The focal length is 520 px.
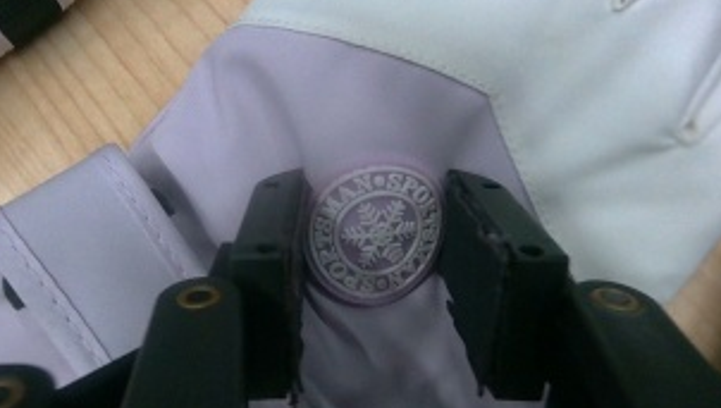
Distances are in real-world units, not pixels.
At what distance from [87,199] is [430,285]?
6.3 cm

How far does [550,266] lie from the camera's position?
2.82 inches

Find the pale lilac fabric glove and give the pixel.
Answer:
(440, 60)

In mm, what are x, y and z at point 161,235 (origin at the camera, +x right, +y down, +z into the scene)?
(-33, 5, 83)

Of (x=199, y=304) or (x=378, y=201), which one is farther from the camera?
(x=378, y=201)

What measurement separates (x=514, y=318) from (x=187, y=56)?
111 millimetres

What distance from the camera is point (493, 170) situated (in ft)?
0.36

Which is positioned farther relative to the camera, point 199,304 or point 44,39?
point 44,39

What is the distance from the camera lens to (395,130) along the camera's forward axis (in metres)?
0.10

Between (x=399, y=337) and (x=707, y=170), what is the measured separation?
8.2 cm

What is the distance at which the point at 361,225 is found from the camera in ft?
0.32

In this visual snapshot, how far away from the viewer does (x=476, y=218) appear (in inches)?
3.32

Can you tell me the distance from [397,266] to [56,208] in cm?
6.0

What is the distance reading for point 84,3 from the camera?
0.459 feet

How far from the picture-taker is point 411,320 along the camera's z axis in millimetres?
99

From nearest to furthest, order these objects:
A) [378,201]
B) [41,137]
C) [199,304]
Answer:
[199,304], [378,201], [41,137]

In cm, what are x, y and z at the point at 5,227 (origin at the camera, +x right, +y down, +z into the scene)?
(-6.0, 0.4, 8.4)

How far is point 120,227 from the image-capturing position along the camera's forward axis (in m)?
0.08
